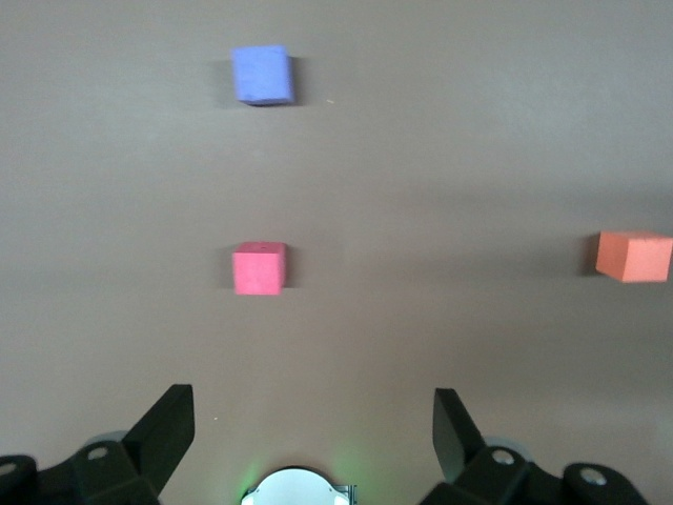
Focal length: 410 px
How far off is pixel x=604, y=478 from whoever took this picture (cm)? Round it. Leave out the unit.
9
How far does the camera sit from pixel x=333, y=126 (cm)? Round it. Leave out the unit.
55
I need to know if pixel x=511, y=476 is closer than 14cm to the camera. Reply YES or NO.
YES.
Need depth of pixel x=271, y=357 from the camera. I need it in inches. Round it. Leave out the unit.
25
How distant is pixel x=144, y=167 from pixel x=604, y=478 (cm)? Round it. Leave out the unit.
60
